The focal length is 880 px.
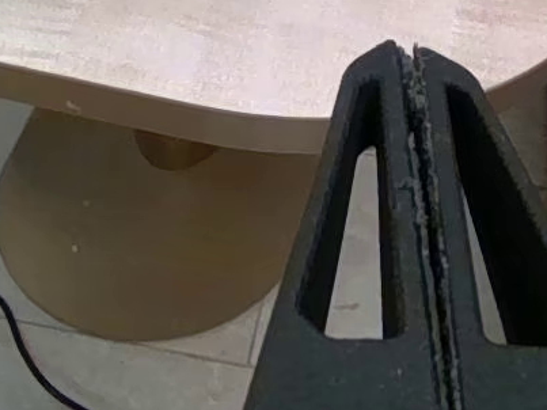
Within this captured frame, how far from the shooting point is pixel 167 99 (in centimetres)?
27.5

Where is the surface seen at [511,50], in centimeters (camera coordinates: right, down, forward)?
(8.1, -5.2, 28.5)

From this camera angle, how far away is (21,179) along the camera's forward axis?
3.491 feet

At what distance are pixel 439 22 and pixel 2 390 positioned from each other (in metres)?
0.743

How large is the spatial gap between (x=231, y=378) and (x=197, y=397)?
0.135ft

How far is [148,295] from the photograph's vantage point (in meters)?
0.987

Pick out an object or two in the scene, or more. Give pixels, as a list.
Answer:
- cable (23,349)

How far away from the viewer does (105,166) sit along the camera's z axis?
1070mm

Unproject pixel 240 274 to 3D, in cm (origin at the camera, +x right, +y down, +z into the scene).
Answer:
(-3.5, 7.7, 100.2)

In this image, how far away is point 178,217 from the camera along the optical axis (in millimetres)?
1039

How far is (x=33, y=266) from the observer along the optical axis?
0.979m

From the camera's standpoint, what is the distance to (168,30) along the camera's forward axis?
28.9 cm

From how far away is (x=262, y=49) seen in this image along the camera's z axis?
283mm
